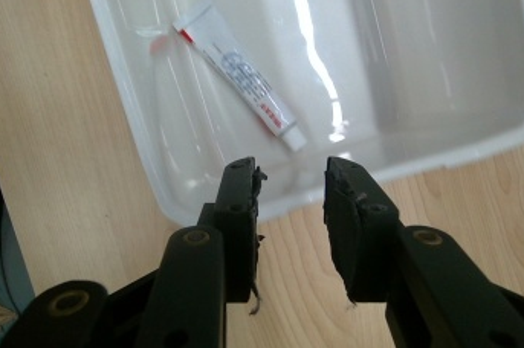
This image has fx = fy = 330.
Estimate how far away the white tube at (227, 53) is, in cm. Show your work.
Actual size ~ 11.7 cm
Edge pixels: (190, 13), (293, 123)
Size in the image = sqrt((293 - 190)**2 + (123 - 13)**2) = 151 px
Distance from the camera = focal length * actual size / size in the image = 330 * 11.7 / 151 = 25.6 cm
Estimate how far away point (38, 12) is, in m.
0.257
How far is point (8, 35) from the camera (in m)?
0.258
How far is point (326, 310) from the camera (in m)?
0.280
